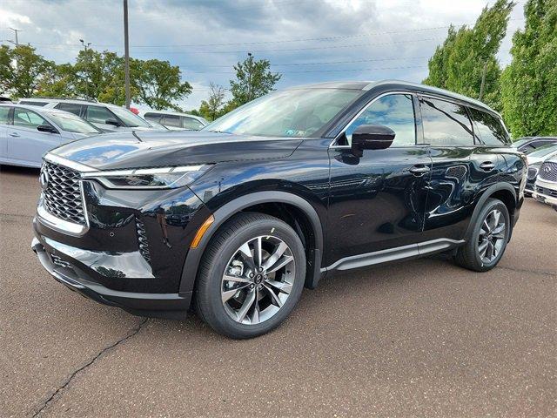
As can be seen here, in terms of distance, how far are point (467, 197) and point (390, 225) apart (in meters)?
1.13

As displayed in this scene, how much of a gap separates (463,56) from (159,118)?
2438 cm

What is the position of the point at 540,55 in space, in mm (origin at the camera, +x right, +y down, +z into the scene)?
(12310, -7206, 18703)

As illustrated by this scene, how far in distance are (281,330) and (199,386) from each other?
0.77 meters

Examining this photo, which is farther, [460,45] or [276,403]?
[460,45]

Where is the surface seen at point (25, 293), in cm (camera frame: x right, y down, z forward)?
(-196, 65, 309)

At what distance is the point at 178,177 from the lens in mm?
2217

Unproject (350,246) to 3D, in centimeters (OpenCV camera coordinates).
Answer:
(54, 28, 297)

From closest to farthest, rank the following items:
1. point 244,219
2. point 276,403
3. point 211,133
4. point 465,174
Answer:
point 276,403, point 244,219, point 211,133, point 465,174

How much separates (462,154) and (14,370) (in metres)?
3.78

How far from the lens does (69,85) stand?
1838 inches

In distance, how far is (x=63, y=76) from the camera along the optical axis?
1815 inches

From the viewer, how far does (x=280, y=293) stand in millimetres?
2717

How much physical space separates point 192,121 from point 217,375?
1419cm

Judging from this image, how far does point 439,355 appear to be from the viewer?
101 inches

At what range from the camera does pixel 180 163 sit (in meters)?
2.25

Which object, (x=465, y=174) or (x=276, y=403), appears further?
(x=465, y=174)

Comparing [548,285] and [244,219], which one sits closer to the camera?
[244,219]

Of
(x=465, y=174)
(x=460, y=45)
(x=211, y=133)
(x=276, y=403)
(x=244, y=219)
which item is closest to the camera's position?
(x=276, y=403)

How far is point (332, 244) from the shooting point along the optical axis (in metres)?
2.85

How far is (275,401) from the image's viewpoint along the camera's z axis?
6.81ft

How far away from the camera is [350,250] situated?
2986mm

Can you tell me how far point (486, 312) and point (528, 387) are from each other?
100cm
